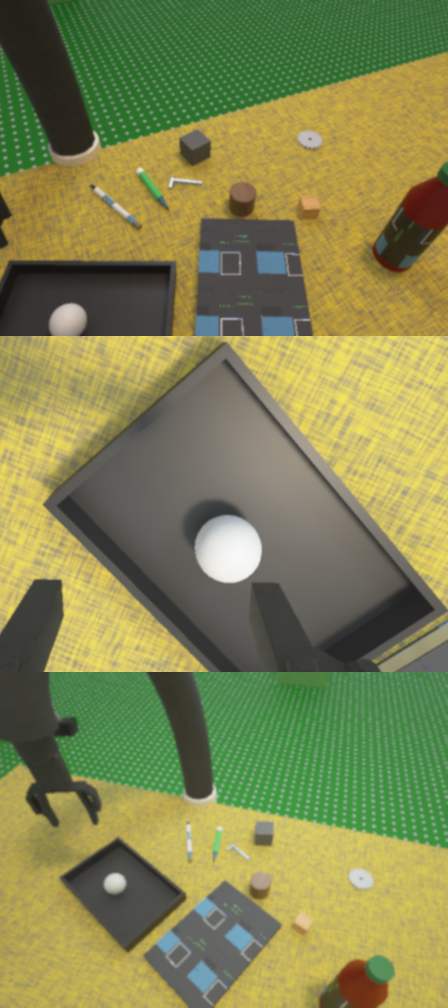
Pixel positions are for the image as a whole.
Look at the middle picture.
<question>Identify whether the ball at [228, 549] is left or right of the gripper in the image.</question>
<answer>For alignment with the ball at [228, 549], the direction of travel is right.</answer>
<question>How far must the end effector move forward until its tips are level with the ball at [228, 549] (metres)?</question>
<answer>To be level with the ball at [228, 549], the gripper must still advance 0.114 metres.</answer>
